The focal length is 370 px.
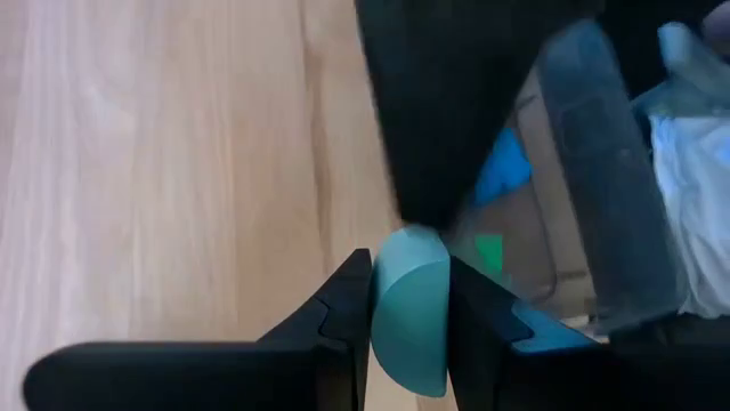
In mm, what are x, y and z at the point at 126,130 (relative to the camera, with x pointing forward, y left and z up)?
(185, 122, 40)

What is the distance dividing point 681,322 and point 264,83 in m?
0.898

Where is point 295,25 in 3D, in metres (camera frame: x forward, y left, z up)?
(0.248, 0.049, 0.124)

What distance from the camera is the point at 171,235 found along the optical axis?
181mm

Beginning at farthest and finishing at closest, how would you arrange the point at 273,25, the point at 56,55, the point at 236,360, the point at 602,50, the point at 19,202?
the point at 602,50
the point at 273,25
the point at 56,55
the point at 19,202
the point at 236,360

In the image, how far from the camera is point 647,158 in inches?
9.04

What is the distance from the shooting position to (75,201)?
168 millimetres

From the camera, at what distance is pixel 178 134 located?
195 millimetres

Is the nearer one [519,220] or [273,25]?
[273,25]

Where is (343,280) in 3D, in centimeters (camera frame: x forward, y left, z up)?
(8.4, 0.6, -1.6)

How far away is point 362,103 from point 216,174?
10.9cm

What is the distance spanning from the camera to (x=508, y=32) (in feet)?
0.202

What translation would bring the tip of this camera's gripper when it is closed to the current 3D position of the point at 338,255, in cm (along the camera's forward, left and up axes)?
(10.6, 2.7, -0.8)

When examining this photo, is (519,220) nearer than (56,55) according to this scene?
No

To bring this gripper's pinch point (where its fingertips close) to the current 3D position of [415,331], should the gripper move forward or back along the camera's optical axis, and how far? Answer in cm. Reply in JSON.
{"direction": "back", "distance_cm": 2.5}

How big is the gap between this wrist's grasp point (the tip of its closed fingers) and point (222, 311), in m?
0.113

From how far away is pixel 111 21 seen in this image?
197mm

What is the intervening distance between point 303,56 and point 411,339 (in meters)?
0.212

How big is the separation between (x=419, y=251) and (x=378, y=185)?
155 mm

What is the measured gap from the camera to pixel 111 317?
0.529 ft

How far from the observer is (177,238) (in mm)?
181

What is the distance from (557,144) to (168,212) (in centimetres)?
31.0

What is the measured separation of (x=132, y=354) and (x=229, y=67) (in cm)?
21.6

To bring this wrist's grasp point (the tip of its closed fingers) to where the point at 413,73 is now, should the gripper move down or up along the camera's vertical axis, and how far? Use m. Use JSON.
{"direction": "up", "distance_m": 0.044}

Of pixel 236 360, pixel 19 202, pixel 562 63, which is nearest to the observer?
pixel 236 360

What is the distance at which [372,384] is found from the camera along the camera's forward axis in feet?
0.666
